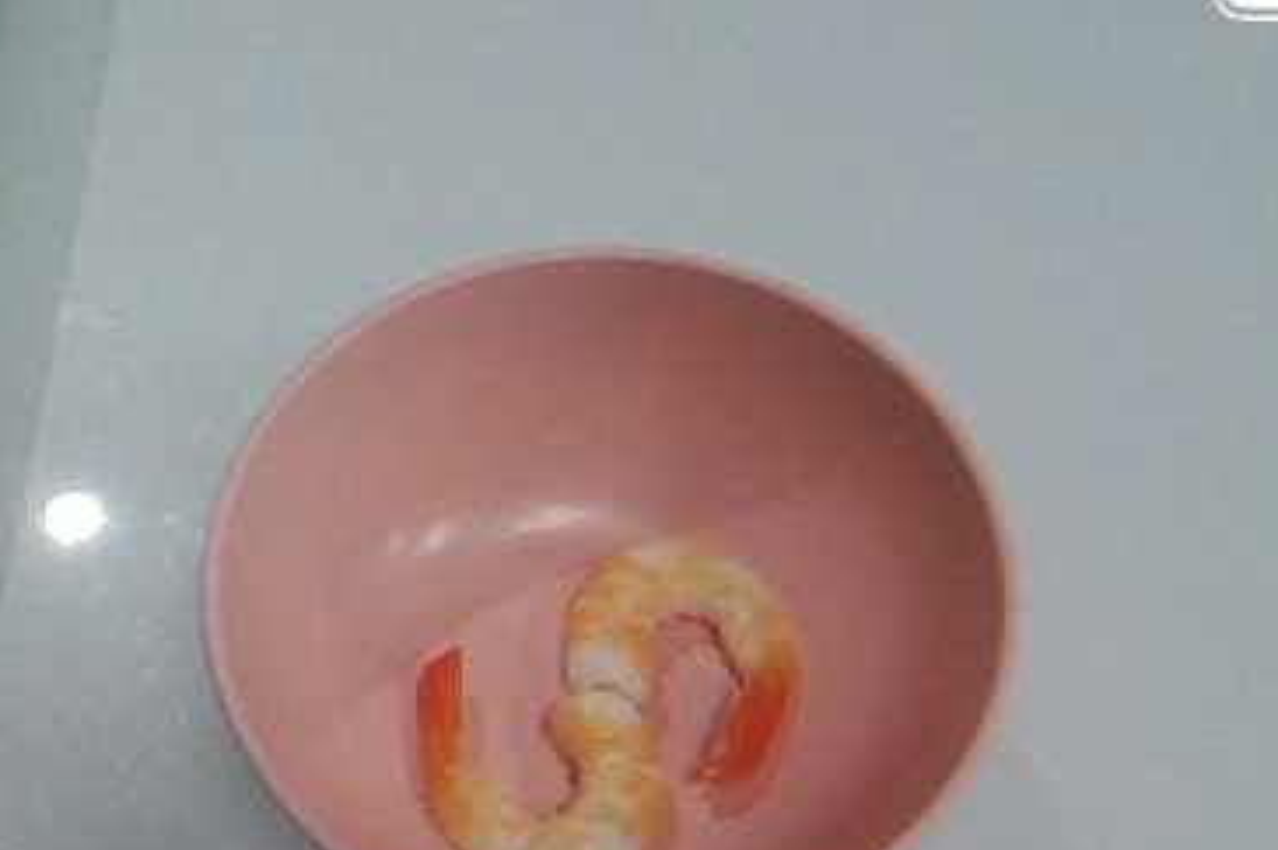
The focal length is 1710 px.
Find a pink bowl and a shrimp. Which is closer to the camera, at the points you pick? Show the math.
Pink bowl: pixel (537, 414), depth ≈ 32.4 cm
Shrimp: pixel (600, 841), depth ≈ 29.4 cm
Compare the depths: 29.4 < 32.4
Closer to the camera: shrimp
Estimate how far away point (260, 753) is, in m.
0.264
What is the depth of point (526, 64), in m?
0.422
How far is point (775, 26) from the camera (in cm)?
42.2
